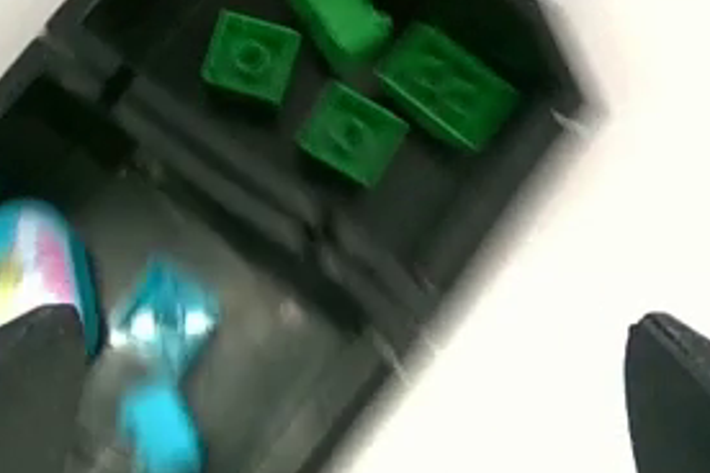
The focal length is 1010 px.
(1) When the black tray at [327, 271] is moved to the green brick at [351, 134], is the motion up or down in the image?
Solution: up
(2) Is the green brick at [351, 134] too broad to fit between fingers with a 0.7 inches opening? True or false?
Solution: true
